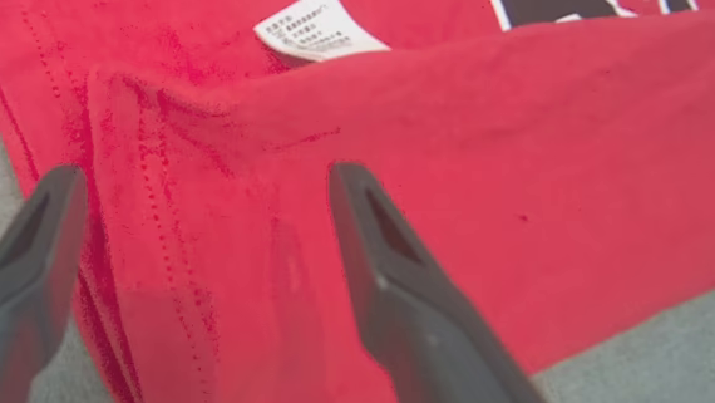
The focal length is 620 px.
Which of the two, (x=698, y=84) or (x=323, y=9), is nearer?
(x=323, y=9)

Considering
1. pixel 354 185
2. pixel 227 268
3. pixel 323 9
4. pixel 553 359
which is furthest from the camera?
pixel 553 359

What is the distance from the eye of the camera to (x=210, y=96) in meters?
0.144

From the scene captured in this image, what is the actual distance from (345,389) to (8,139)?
0.338 feet

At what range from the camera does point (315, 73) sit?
0.506 ft

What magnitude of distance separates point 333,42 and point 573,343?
110 millimetres

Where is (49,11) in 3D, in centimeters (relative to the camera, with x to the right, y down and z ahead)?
(-7.7, -4.7, 14.3)

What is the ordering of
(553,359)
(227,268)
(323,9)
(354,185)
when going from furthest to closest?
1. (553,359)
2. (323,9)
3. (227,268)
4. (354,185)

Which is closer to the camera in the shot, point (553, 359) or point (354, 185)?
point (354, 185)

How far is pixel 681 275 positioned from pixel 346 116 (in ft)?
0.392

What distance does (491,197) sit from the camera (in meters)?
0.188

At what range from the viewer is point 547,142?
0.645 ft

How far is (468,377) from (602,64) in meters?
0.150

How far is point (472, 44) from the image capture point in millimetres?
176

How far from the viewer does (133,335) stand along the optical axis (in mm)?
140

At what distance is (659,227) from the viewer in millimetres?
211

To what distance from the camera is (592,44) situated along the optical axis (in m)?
0.196

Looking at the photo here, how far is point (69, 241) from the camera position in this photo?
86 millimetres

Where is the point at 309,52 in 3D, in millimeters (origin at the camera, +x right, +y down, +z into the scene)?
(-13, -40, 170)

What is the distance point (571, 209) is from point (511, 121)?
32 millimetres

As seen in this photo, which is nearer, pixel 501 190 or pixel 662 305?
pixel 501 190

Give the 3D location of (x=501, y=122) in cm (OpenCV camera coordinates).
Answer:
(4.0, -2.3, 18.7)

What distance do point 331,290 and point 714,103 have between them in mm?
143
